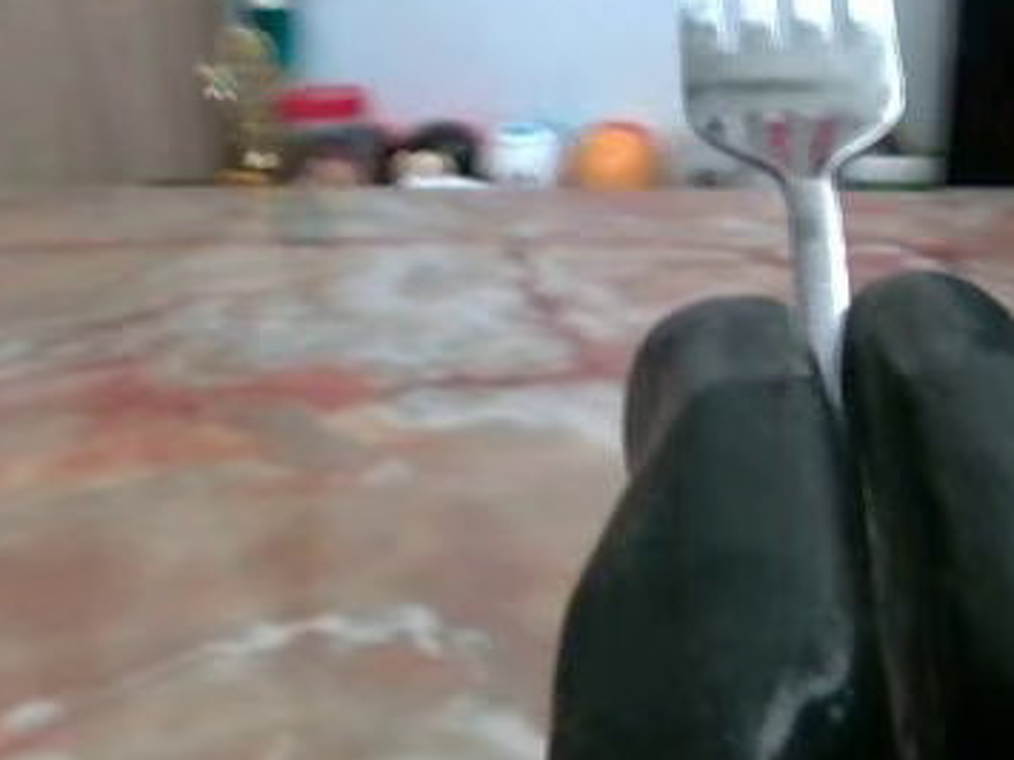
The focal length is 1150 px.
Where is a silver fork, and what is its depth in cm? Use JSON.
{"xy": [795, 87], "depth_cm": 11.4}
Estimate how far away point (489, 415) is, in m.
0.46
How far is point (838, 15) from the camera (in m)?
0.12
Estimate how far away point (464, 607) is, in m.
0.34
